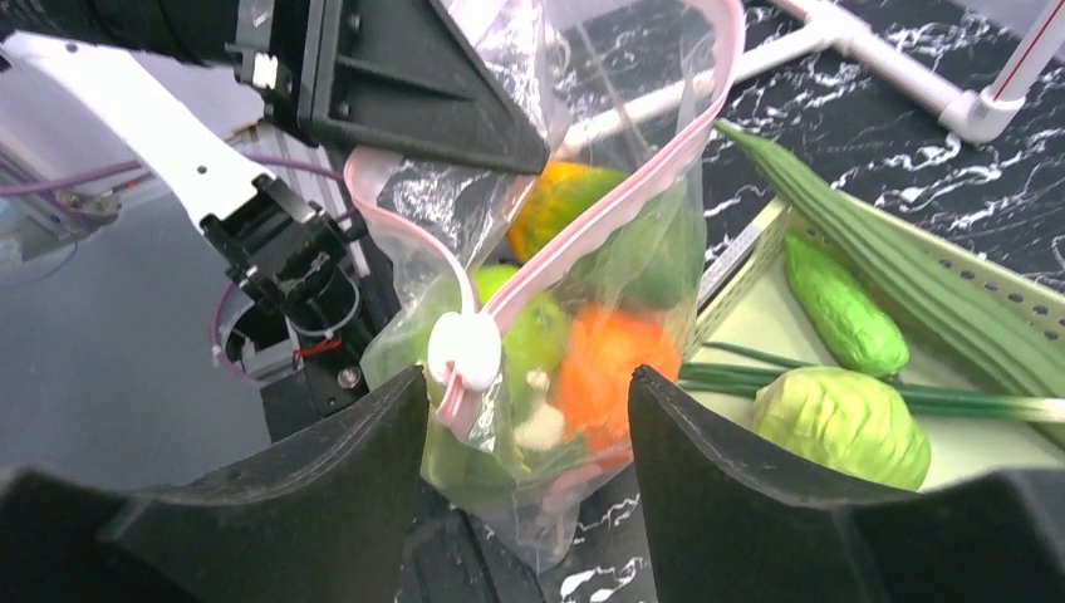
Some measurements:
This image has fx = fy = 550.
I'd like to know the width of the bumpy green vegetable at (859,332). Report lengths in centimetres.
4.3 cm
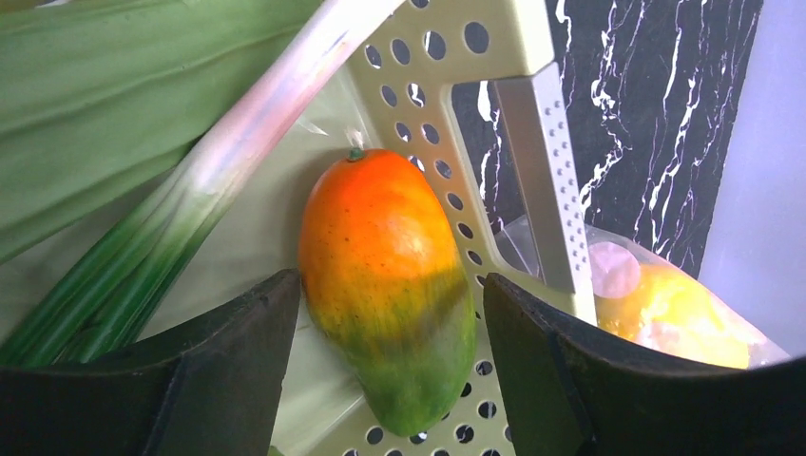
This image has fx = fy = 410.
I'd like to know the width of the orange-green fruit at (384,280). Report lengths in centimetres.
5.6 cm
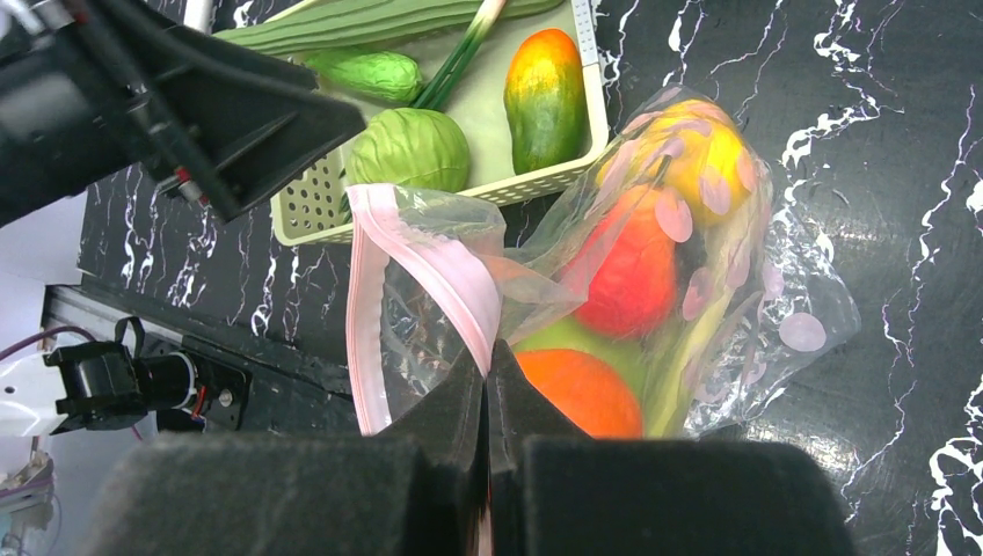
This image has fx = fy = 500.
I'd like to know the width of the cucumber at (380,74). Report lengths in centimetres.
3.6 cm
